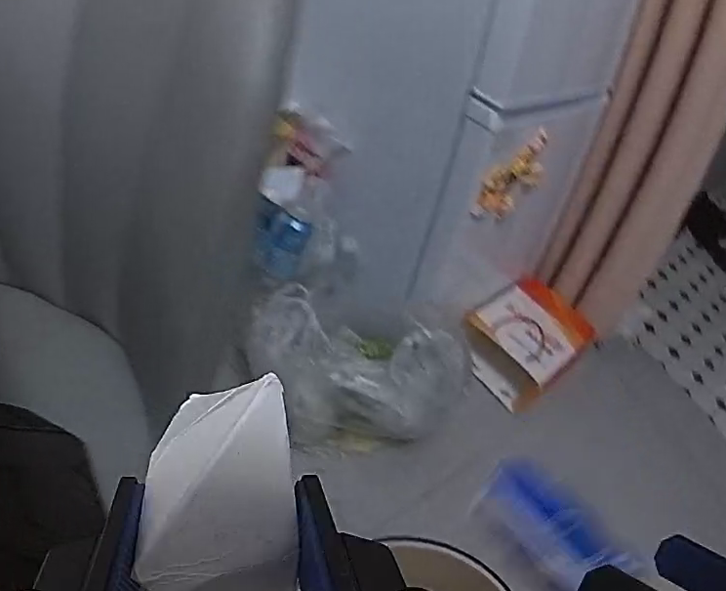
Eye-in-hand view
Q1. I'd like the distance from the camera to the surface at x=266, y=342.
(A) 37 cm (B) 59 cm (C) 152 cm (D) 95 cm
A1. D

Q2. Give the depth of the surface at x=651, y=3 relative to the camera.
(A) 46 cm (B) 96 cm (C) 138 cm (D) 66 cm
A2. B

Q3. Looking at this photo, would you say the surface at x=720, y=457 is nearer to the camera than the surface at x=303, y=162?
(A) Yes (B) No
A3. B

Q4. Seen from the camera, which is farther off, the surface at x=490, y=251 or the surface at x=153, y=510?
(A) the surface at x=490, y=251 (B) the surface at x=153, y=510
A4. A

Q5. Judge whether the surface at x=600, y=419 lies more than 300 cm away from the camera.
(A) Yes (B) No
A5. B

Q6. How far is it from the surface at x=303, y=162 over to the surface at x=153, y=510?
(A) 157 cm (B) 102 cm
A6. B

